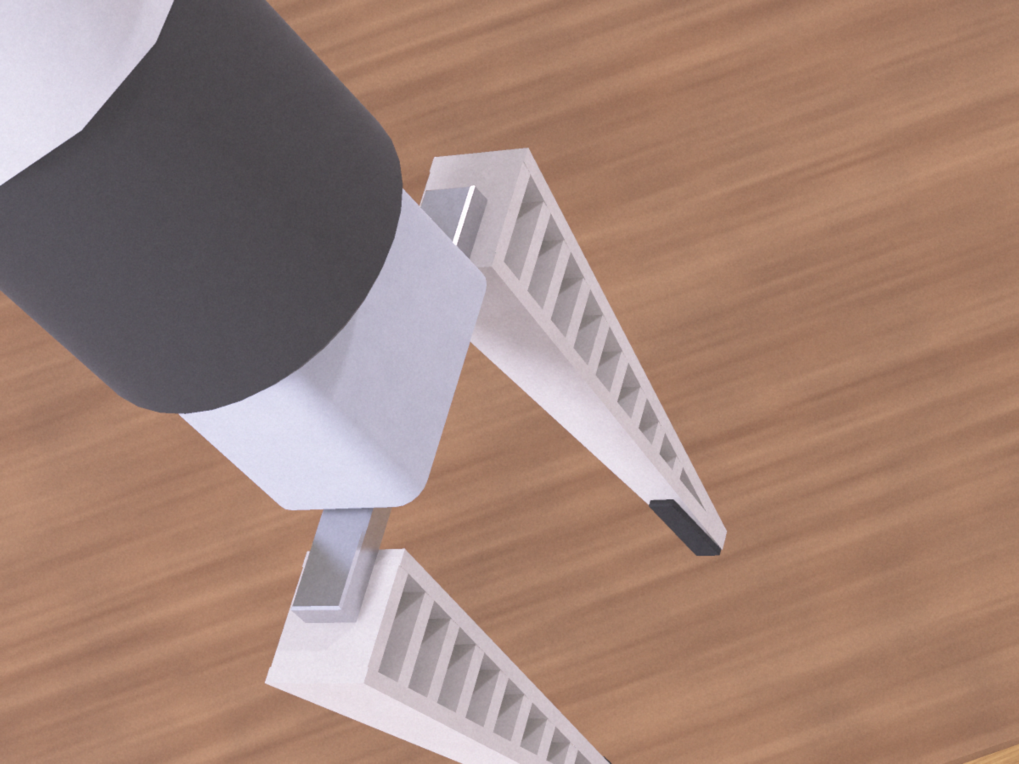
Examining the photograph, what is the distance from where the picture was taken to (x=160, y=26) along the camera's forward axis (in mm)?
540

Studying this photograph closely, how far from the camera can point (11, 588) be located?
3.357 ft

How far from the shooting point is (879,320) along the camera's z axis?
103.2 cm

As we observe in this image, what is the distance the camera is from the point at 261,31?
1.881 feet

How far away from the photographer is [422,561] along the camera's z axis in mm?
1024

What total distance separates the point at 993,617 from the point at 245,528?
0.726 feet

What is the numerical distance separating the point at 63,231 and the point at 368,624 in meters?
0.108

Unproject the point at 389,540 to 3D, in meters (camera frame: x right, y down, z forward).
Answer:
(-0.035, 0.047, 1.025)

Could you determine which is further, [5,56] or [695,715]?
[695,715]

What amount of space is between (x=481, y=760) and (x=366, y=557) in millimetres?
60

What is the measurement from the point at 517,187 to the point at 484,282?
0.029m

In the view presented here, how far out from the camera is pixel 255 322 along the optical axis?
1.914ft

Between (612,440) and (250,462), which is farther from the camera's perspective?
(612,440)

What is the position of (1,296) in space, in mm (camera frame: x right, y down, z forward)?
(-151, -25, 1034)

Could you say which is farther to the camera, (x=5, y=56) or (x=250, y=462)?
(x=250, y=462)

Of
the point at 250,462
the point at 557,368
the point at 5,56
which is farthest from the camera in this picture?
the point at 557,368

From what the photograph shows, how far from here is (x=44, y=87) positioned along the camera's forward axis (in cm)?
53.0

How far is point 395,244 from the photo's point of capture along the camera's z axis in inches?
24.65

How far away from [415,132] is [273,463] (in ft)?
1.381

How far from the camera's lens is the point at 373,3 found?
1.045 m

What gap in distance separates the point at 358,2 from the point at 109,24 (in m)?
0.516

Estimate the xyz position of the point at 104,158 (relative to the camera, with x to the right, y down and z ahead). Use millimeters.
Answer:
(-64, -35, 551)

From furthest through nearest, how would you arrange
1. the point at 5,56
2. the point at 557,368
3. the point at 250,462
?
the point at 557,368, the point at 250,462, the point at 5,56
